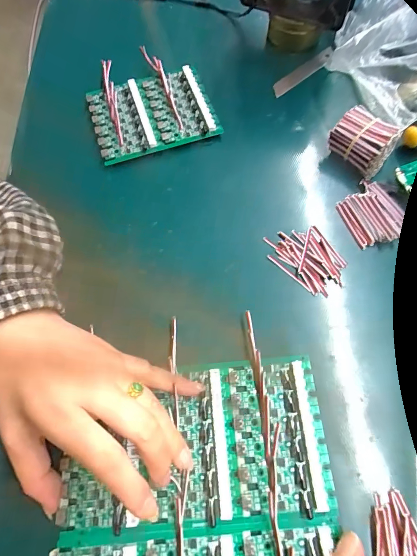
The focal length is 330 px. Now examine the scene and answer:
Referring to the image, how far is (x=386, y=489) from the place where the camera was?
22.7 cm

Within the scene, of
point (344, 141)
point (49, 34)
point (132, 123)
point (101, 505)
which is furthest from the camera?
point (49, 34)

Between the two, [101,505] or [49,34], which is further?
[49,34]

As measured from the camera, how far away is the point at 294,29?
1.203 ft

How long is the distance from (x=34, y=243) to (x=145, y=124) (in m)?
0.177

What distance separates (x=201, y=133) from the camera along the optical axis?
1.123 feet

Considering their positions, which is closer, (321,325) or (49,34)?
(321,325)

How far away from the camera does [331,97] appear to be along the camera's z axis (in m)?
0.375

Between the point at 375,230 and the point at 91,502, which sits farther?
the point at 375,230

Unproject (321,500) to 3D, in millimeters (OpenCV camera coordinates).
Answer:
(76, 148, 222)

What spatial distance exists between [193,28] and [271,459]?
52.4 centimetres

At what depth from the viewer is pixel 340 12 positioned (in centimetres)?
33.5

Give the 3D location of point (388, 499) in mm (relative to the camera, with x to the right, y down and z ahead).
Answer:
(122, 149, 224)

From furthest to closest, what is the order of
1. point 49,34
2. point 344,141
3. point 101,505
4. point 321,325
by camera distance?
point 49,34 > point 344,141 > point 321,325 > point 101,505

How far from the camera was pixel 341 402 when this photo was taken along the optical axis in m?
0.249

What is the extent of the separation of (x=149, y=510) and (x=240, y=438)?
0.076 metres

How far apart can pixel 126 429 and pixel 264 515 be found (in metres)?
0.113

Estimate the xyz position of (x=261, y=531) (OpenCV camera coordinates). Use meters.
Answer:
(0.035, 0.167, 0.219)

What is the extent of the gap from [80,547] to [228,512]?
0.334ft

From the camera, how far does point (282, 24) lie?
0.361m

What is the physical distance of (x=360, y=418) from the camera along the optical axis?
0.244m

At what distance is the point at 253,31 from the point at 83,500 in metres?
0.514

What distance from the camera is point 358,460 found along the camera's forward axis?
0.235 meters
